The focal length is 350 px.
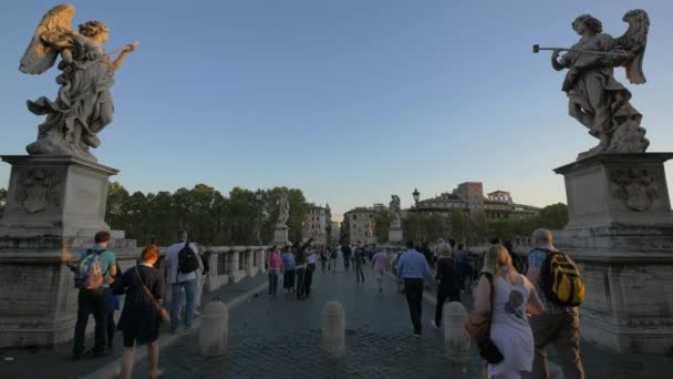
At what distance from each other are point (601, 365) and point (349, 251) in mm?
20548

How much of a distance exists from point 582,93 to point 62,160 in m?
10.2

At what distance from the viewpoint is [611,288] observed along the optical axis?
573 centimetres

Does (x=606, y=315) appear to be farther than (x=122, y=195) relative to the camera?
No

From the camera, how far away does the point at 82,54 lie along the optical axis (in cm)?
727

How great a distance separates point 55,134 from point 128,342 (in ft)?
15.9

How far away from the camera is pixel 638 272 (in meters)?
5.72

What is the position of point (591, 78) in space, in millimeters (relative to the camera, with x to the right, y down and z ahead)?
(5065, -2208, 7047)

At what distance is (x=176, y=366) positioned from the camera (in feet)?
17.0

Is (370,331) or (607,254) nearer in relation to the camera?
(607,254)

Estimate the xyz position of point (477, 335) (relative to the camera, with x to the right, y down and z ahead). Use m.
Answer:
(1.20, 1.23, 3.01)

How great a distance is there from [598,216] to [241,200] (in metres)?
59.7

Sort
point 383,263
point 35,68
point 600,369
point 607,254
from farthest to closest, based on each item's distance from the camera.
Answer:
point 383,263 → point 35,68 → point 607,254 → point 600,369

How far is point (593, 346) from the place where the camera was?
19.4ft

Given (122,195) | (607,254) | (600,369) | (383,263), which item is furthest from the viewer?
(122,195)

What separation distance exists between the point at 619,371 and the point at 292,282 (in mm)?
10322

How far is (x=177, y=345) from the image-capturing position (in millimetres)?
6320

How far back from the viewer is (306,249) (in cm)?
1248

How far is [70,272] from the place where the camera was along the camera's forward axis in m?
6.16

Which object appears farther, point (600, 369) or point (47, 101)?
point (47, 101)

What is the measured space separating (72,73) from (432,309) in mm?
10316

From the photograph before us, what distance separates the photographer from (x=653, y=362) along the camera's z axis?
198 inches

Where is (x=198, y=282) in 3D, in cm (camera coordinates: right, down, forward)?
(-350, 235, 902)
